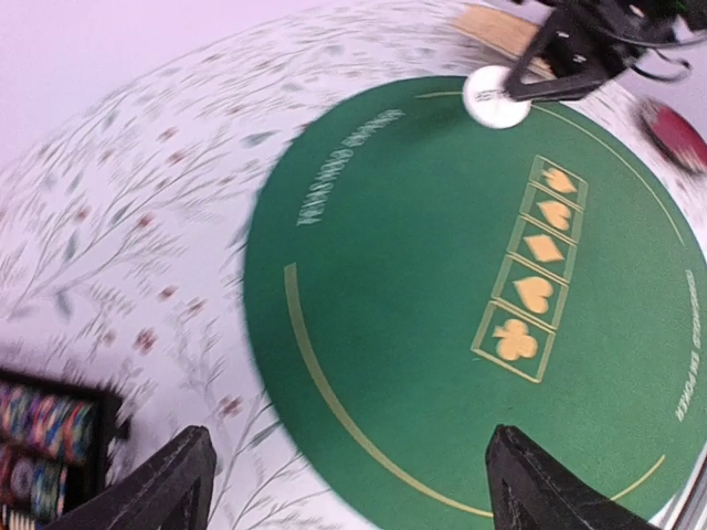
Estimate the distance that separates pixel (213, 48) and pixel (240, 116).
A. 165 millimeters
B. 334 millimeters
A

Does the camera see pixel (588, 481) from a shorter distance than pixel (213, 138)?
A. No
B. Yes
B

At what distance from the camera does pixel (213, 48) appear?
A. 417 millimeters
B. 228 millimeters
C. 762 millimeters
D. 1392 millimeters
A

Compute the depth difference, pixel (243, 49) minus pixel (240, 116).
A. 291 millimeters
B. 605 millimeters
C. 140 millimeters
D. 68 millimeters
D

For this image, is pixel (412, 27) less than 300 millimeters away from the camera?
A. No
B. Yes
A

Estimate the camera's range to pixel (665, 319).
A. 259 millimeters
B. 154 millimeters
A

